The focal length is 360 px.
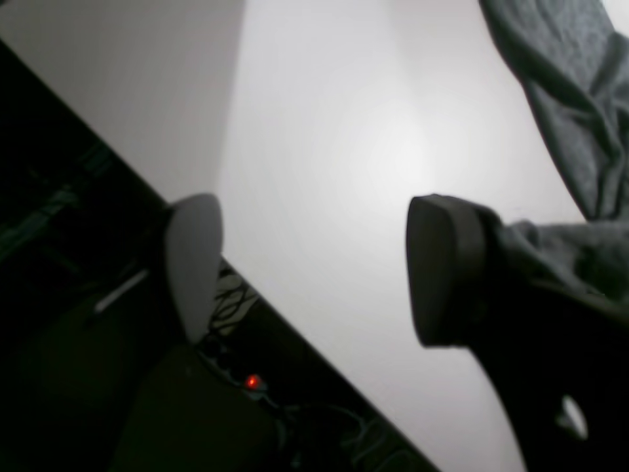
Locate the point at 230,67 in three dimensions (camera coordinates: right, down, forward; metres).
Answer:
(-0.052, -0.104, 0.222)

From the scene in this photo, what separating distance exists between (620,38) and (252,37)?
0.971ft

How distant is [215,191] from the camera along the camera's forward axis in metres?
0.208

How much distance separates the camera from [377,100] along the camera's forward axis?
0.776ft

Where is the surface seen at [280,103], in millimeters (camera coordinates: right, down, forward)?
(-21, -83, 224)

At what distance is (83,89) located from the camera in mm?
204

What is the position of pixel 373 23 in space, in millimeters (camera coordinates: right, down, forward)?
(41, -146, 245)

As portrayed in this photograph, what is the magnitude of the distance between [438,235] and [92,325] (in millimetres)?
71

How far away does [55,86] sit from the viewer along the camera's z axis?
0.201 metres

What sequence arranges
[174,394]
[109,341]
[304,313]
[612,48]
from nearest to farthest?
1. [109,341]
2. [304,313]
3. [612,48]
4. [174,394]

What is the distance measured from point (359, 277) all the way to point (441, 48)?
17.4 cm

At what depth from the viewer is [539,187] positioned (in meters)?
0.250

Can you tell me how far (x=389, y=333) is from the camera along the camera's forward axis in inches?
8.37

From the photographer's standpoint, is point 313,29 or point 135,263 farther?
point 313,29

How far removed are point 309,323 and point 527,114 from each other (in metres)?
0.217

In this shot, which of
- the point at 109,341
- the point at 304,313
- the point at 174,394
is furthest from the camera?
the point at 174,394

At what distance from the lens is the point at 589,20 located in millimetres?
281

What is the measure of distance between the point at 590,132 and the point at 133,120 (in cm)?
31.5

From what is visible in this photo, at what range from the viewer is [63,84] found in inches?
7.97

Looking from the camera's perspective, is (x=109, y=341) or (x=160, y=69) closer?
(x=109, y=341)

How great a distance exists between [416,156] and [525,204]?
86mm

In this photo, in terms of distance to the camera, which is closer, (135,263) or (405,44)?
(135,263)

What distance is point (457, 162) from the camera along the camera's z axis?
24.0 centimetres
